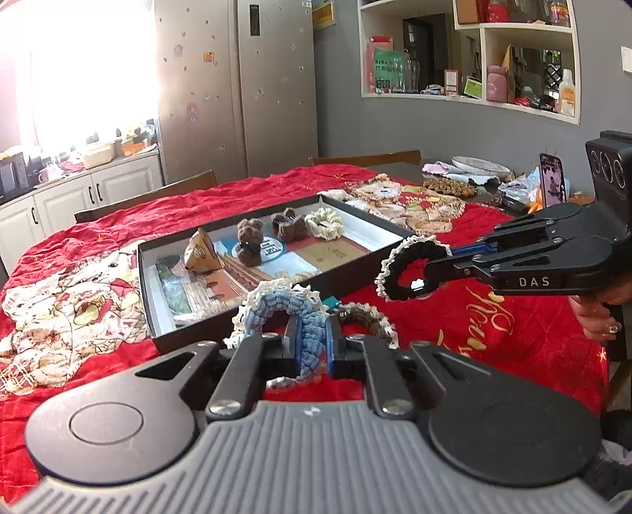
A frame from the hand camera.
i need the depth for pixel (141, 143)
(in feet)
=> 5.2 feet
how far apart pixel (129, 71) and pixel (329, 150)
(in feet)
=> 5.3 feet
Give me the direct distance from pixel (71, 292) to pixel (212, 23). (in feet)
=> 4.8 feet
